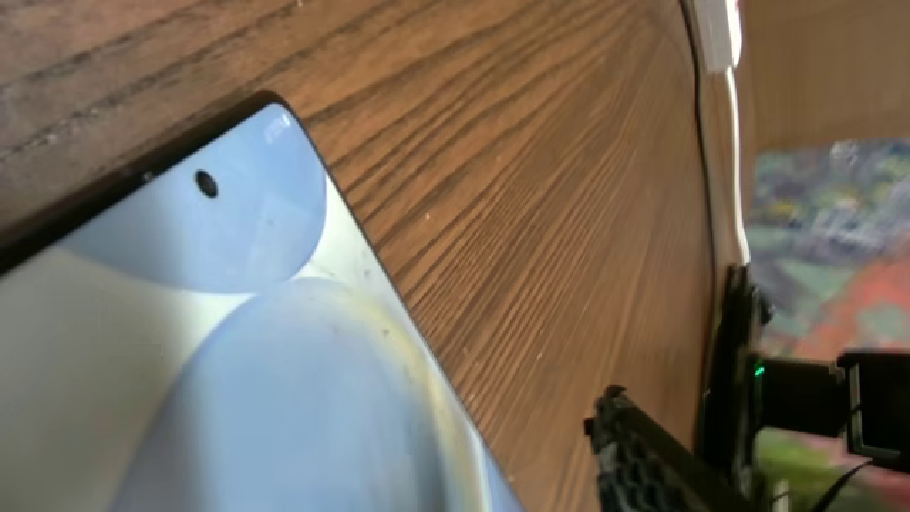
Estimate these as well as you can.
Prompt: What's the range from the camera to the white adapter at (718, 34) in m?
Response: 0.402

Prompt: The white adapter at (718, 34): left or right of the hand?
Response: right

Prompt: Given the wrist camera frame, should the end effector be moved up or down to point directly at the white adapter at (718, 34)?
Response: up

